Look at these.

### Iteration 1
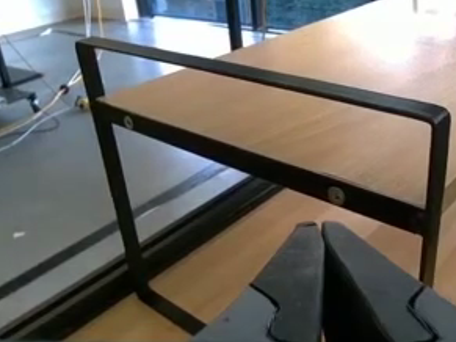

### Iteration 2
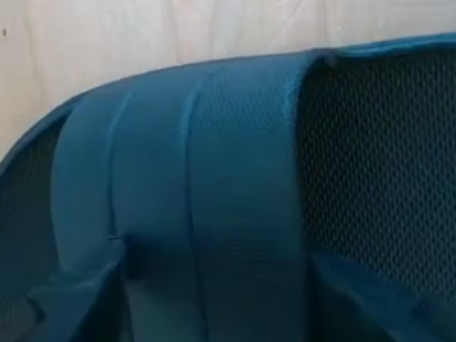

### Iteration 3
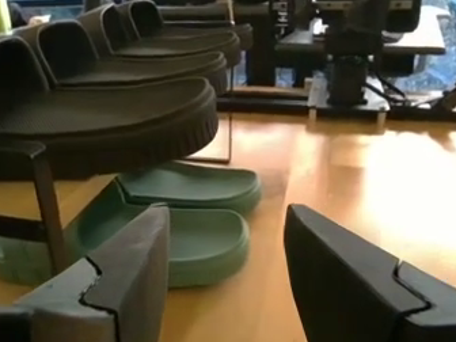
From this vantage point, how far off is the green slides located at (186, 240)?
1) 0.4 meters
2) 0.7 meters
1) 0.4 meters
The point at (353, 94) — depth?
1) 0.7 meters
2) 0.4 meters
1) 0.7 meters
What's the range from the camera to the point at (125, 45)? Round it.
0.4 meters
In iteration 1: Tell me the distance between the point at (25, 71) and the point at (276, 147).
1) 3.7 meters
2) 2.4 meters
1) 3.7 meters
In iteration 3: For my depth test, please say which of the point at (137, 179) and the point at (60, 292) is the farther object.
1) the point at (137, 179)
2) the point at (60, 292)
1) the point at (137, 179)
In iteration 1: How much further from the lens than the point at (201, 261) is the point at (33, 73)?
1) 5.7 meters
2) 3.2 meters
2) 3.2 meters
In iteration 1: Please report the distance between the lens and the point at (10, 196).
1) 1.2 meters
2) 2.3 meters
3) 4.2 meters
2) 2.3 meters
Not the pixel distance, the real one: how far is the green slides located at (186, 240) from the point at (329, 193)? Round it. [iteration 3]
0.2 meters
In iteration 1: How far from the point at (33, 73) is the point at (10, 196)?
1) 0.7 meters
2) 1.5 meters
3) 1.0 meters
2) 1.5 meters
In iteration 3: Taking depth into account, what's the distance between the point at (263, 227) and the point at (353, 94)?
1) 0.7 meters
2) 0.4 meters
2) 0.4 meters
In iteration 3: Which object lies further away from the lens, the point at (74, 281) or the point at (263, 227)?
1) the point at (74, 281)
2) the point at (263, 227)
2) the point at (263, 227)
